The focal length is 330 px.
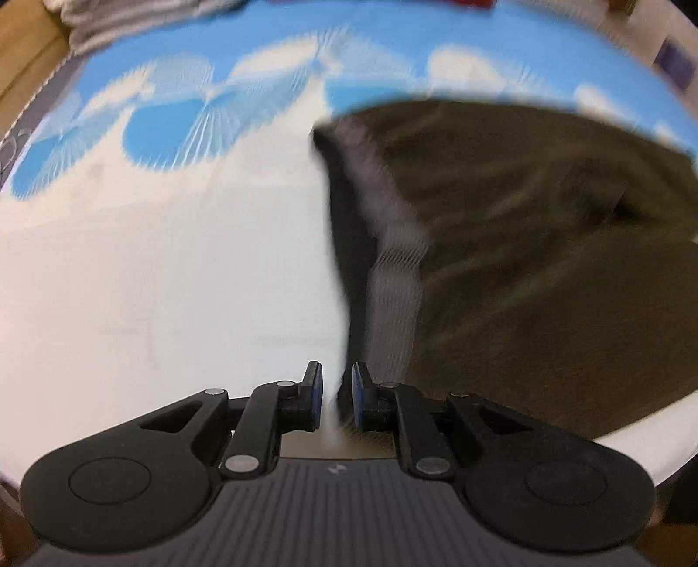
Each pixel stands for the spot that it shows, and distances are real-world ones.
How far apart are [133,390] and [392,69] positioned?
503 mm

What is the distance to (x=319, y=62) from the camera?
39.4cm

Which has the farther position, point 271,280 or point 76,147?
point 76,147

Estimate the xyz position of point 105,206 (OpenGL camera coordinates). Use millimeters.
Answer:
(-276, 100, -307)

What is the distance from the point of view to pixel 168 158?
0.329m

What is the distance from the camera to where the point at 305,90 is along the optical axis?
1.195ft

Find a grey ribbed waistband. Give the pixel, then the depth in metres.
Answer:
(393, 271), 0.258 metres

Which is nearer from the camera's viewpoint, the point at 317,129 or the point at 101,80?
the point at 317,129

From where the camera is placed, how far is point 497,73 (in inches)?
15.70

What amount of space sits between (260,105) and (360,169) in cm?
17.5

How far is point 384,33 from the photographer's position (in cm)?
44.0

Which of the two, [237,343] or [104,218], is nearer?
[237,343]

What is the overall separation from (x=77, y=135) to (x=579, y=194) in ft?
2.454

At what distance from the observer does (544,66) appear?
432 mm

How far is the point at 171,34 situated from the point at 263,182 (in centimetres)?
61.2

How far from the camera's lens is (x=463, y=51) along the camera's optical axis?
1.394ft

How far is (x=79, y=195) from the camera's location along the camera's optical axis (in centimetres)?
31.8

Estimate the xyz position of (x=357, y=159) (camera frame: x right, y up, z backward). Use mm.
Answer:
(21, 130, -307)
